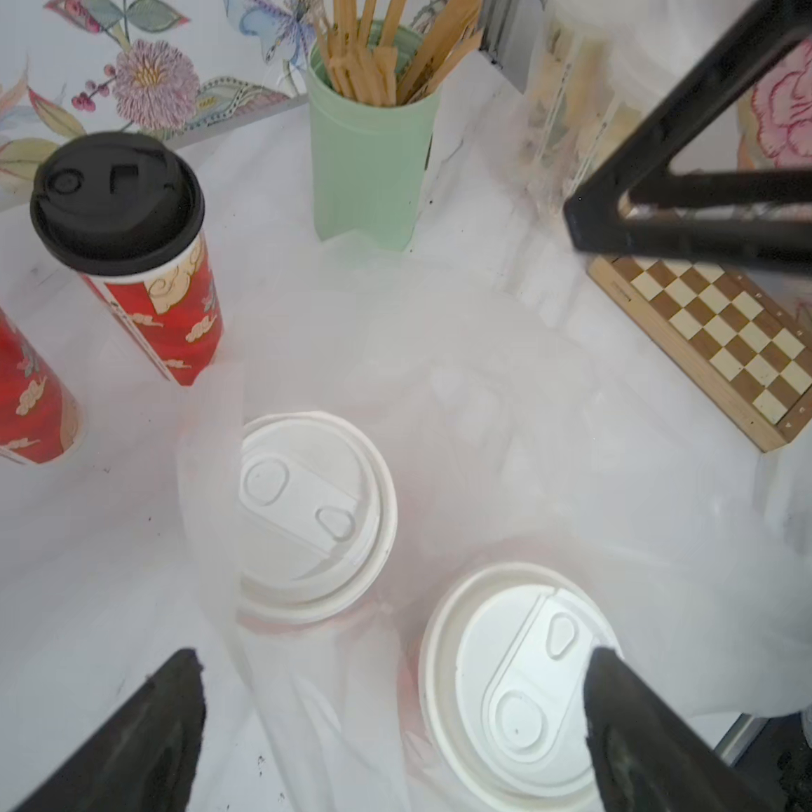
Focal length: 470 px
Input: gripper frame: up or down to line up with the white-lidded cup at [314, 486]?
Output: down
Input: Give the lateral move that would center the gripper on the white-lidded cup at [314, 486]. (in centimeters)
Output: left: 3.5 centimeters
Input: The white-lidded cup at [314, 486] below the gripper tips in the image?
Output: no
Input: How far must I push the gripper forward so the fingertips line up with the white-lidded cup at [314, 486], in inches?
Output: around 4.2 inches
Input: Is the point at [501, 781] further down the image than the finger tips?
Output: yes
